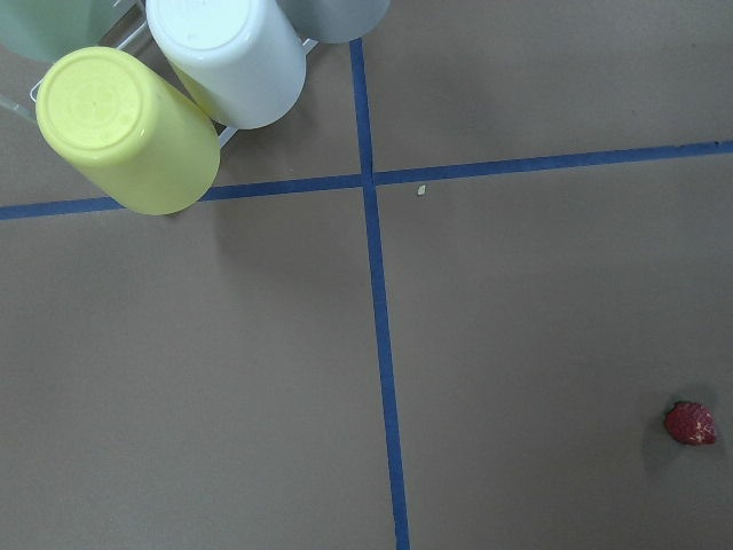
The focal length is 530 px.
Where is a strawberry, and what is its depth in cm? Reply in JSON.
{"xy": [688, 423], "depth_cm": 36.4}
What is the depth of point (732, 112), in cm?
40.3
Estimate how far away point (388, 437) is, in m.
0.391
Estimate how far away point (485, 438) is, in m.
0.390
